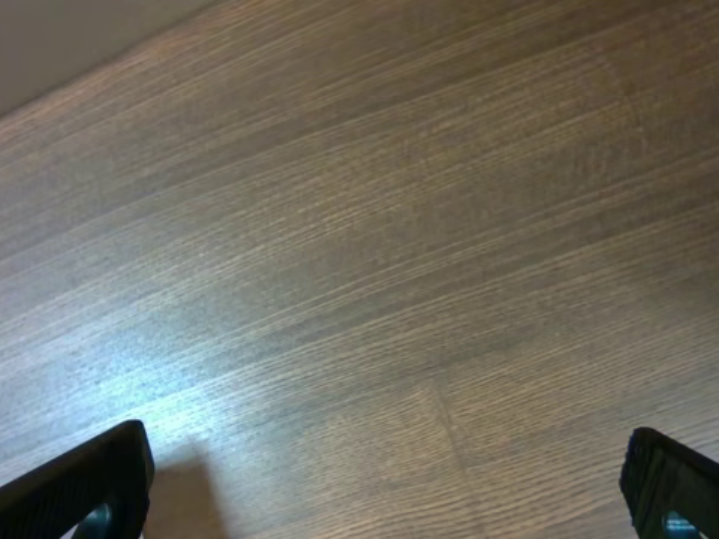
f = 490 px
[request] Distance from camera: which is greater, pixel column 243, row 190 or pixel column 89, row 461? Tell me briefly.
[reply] Pixel column 243, row 190, by depth.
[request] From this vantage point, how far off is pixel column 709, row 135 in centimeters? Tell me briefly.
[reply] Roughly 26.3cm.
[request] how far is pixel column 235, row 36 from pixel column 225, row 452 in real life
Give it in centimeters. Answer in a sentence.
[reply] That's roughly 27.5cm.
